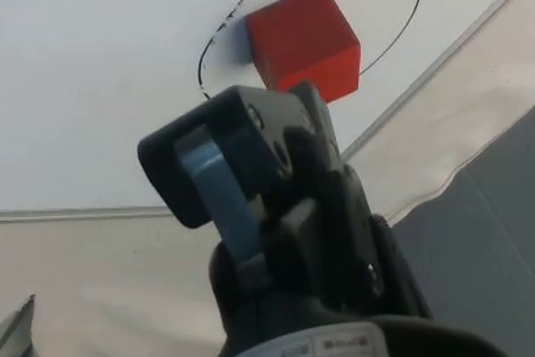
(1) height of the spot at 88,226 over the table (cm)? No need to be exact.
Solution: 0
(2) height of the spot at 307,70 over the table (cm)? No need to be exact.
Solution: 5
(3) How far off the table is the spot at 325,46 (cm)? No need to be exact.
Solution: 4
